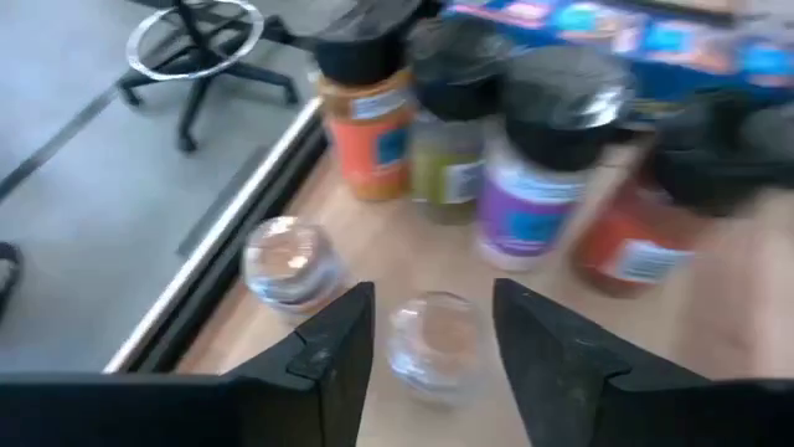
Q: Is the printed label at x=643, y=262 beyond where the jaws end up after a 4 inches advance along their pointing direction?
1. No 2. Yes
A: 1
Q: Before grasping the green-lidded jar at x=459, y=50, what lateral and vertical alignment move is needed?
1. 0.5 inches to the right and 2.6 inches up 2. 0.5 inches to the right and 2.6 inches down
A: 1
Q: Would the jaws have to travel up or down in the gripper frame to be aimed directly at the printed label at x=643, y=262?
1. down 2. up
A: 1
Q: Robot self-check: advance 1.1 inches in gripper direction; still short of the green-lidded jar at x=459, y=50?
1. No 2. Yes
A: 2
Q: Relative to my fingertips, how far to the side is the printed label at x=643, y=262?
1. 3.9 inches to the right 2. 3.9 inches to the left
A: 1
